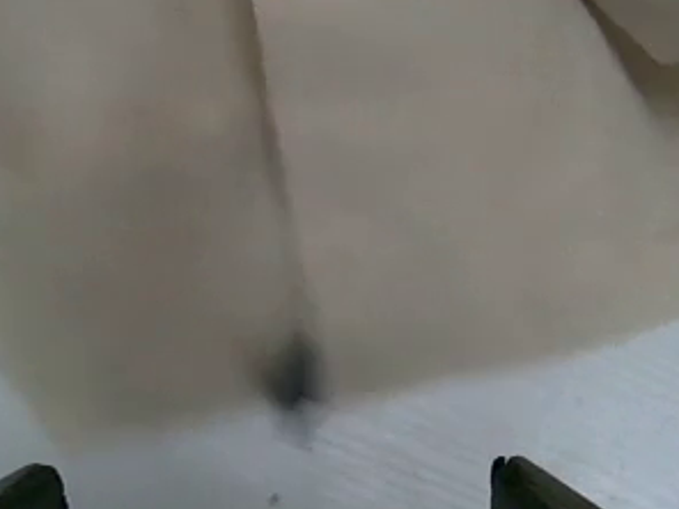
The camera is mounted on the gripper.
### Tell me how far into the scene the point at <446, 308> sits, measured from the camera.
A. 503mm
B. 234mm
B. 234mm

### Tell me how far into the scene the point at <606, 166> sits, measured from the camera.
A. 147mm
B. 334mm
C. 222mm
C. 222mm

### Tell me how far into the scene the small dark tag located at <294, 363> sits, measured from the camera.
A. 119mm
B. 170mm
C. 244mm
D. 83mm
C. 244mm

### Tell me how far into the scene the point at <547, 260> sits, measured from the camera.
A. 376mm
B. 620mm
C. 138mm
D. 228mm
D. 228mm

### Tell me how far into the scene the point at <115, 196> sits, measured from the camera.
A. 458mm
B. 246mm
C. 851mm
B. 246mm

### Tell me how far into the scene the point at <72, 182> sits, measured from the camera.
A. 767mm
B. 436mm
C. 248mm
C. 248mm

